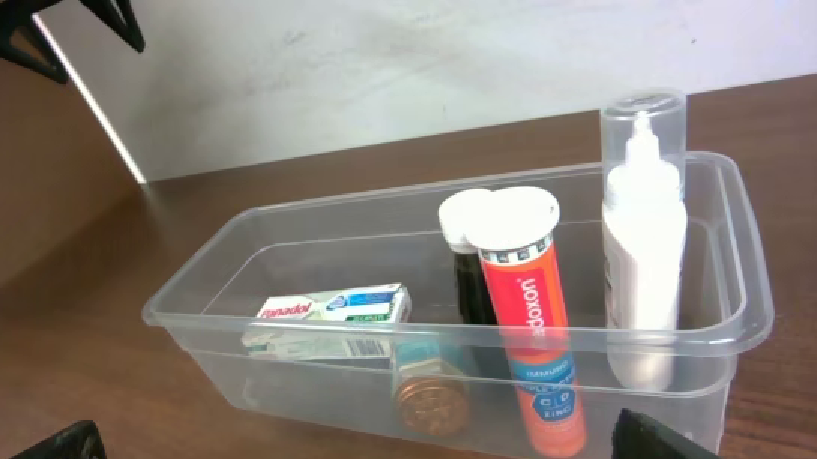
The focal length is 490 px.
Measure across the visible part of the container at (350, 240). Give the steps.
Physical size ≈ 29.7 cm
Edge pixels: (198, 364), (771, 296)
Size in the image = sqrt((771 - 198)^2 + (364 - 296)^2) = 577 px
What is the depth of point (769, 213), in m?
0.324
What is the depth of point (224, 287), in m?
0.374
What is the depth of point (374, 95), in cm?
67.3
